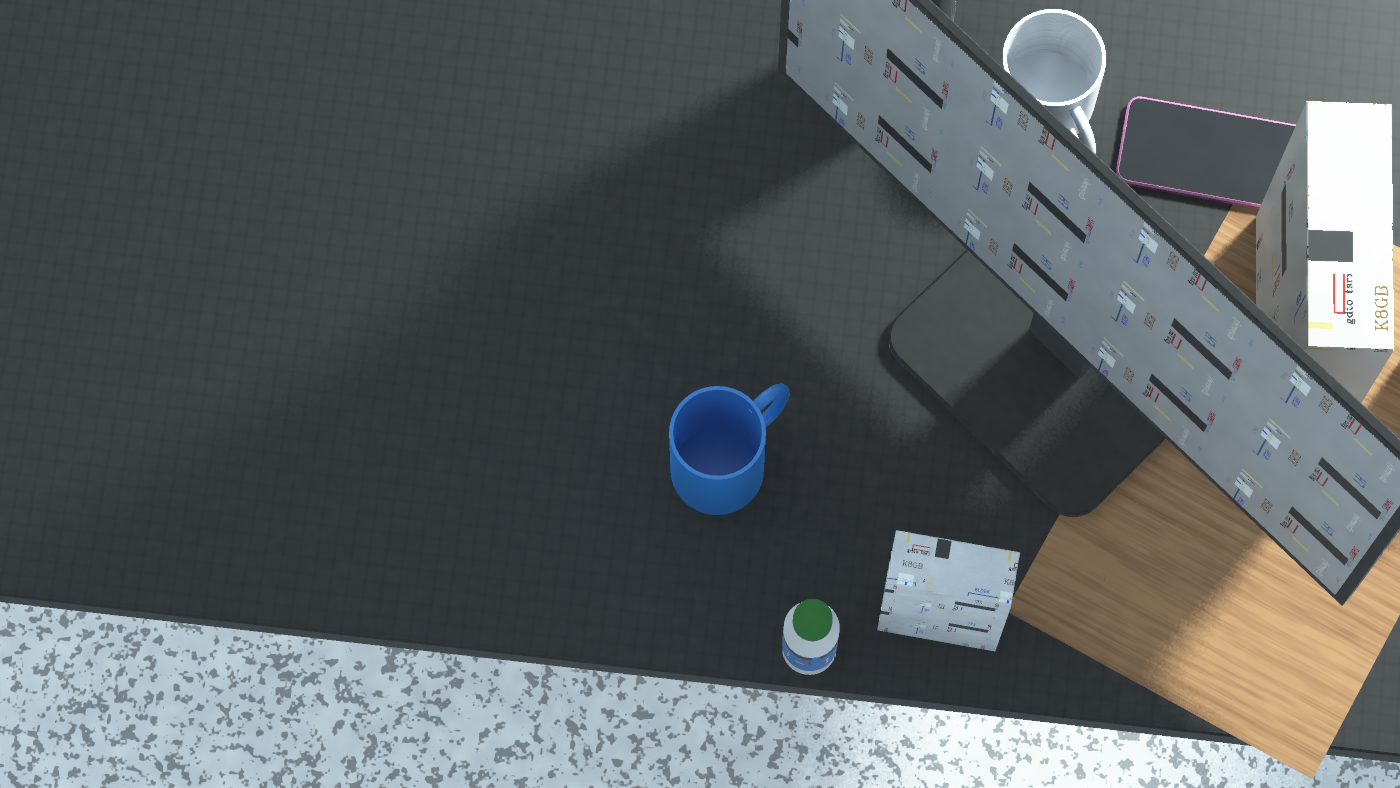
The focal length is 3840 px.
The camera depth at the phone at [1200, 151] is 3.10 meters.
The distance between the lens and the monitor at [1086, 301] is 2.84 meters.
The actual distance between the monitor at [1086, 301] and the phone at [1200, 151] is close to 0.31 meters.
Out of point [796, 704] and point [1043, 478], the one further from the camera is point [796, 704].
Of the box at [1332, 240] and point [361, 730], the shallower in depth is the box at [1332, 240].
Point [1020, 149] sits 2.70 meters from the camera.
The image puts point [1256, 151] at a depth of 3.09 meters.
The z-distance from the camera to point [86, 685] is 3.84 meters.
